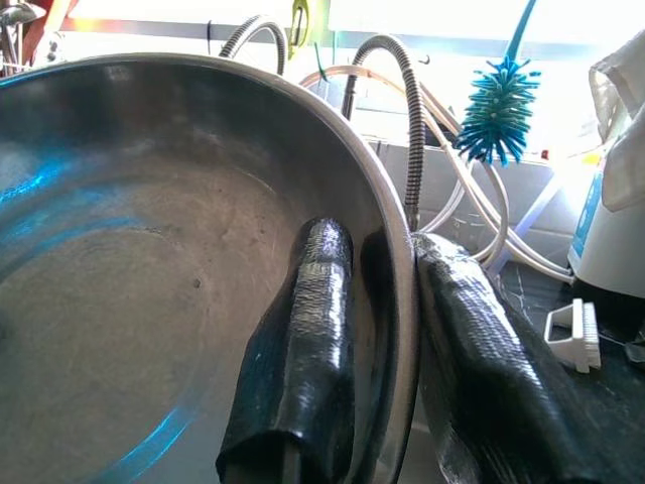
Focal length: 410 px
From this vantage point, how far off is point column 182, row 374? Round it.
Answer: About 13 centimeters.
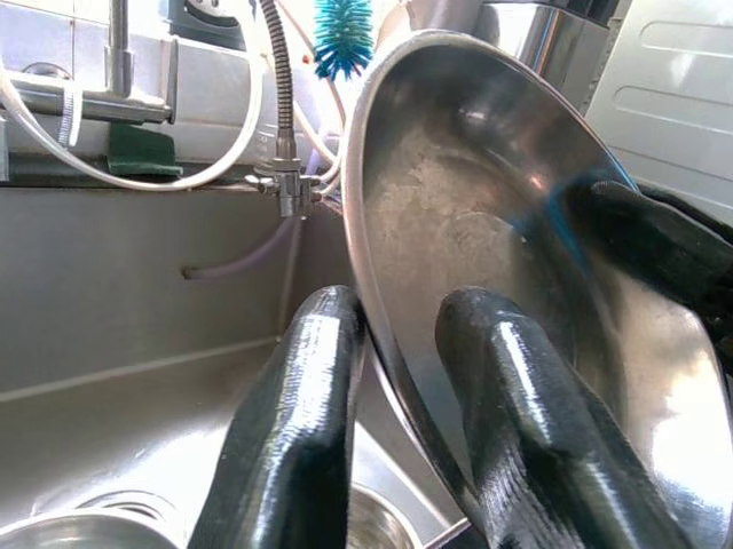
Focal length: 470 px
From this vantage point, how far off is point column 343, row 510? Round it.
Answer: About 6 centimeters.
